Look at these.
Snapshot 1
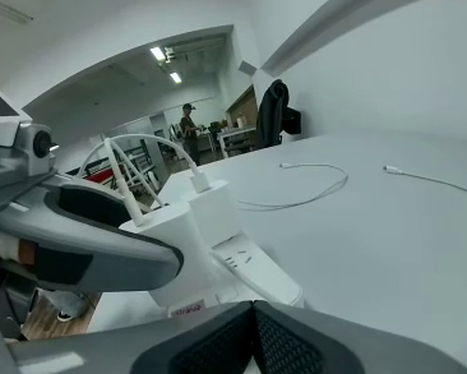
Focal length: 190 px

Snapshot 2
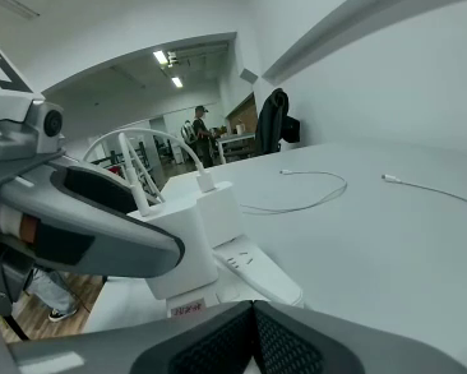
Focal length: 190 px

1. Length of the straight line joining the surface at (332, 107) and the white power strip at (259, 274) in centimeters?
155.4 cm
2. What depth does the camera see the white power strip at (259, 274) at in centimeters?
14.1 cm
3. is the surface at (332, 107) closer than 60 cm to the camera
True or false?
false
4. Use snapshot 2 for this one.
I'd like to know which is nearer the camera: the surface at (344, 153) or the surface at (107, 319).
the surface at (107, 319)
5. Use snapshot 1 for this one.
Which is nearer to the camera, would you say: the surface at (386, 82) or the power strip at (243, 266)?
the power strip at (243, 266)
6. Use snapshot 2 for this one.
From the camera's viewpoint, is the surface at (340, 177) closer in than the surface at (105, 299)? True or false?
false
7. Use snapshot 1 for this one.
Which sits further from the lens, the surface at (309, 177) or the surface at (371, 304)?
the surface at (309, 177)
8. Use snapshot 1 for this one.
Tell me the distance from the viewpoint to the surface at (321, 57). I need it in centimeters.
127.0 cm
